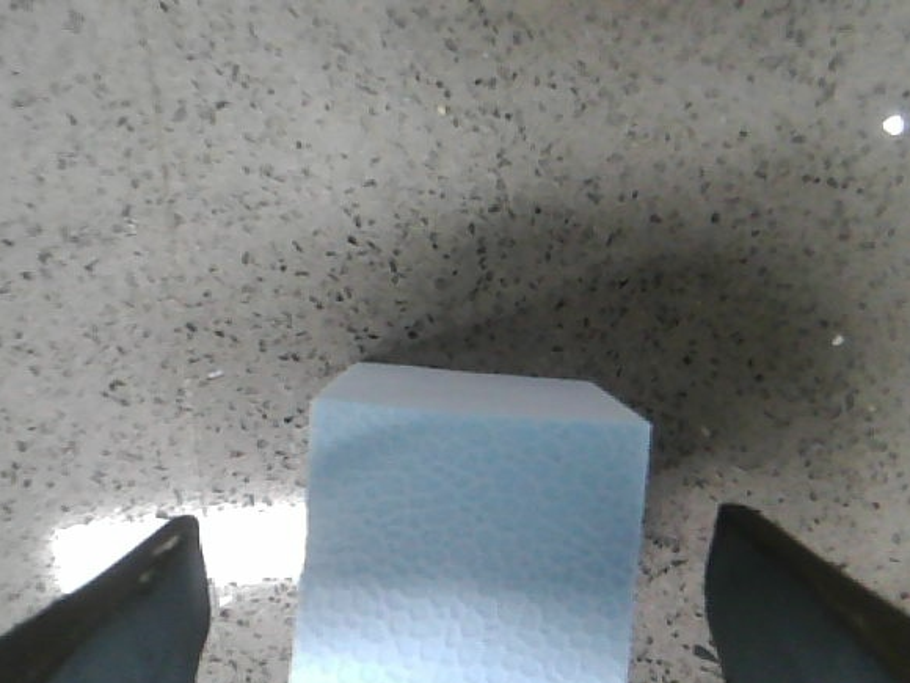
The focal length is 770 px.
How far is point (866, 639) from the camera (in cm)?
7.9
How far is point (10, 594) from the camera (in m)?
0.198
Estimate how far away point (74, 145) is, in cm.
19.0
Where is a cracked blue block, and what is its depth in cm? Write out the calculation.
Pixel: (465, 613)
Opposite edges: (308, 543), (633, 571)
Size in the image = √((633 - 308)² + (571 - 543)²) = 326 px
Physical size ≈ 5.8 cm
Depth = focal length × physical size / size in the image = 770 × 5.8 / 326 = 13.7 cm
